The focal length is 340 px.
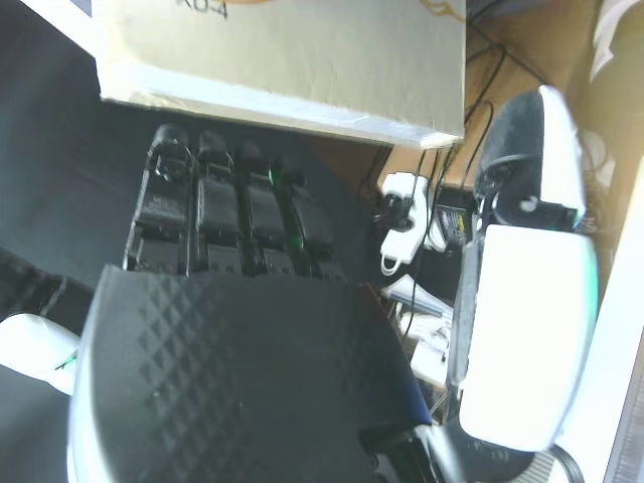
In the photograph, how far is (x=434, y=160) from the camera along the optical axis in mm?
660

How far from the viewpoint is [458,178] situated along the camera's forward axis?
606 mm

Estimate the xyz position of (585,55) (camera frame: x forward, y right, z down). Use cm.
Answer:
(57.2, 44.8, -37.2)

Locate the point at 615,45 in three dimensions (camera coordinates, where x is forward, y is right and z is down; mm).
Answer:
(547, 484, -375)

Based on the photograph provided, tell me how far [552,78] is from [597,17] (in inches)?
5.95

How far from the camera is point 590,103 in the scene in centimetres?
60.4

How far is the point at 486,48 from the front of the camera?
66.4cm

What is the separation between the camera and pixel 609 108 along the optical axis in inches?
23.43

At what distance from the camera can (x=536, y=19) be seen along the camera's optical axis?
2.095ft

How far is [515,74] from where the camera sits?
606 millimetres

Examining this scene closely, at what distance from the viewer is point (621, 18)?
1.771ft

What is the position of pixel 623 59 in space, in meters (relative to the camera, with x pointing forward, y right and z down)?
(0.541, 0.492, -0.348)

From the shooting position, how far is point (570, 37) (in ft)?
1.93

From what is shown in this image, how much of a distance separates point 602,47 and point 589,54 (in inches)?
0.84
